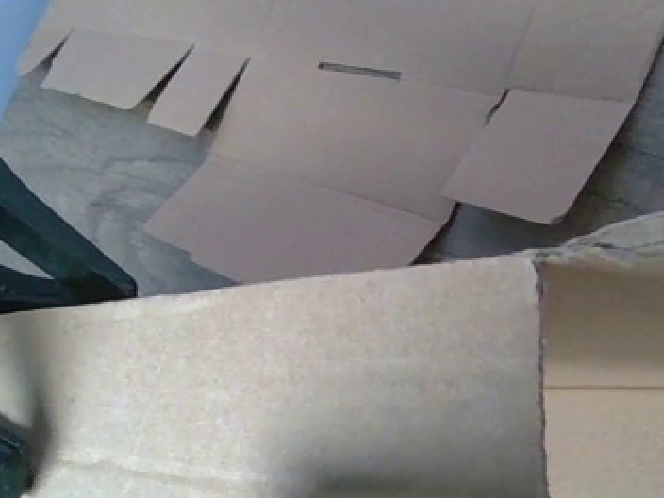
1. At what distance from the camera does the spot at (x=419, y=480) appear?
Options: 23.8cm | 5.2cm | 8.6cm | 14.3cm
8.6cm
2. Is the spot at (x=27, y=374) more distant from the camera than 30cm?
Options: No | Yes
No
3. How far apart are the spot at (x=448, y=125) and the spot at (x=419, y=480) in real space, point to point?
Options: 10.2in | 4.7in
10.2in
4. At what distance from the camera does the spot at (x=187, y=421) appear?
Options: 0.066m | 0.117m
0.117m
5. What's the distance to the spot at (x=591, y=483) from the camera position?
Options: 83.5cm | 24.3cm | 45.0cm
24.3cm
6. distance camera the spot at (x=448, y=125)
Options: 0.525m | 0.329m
0.329m
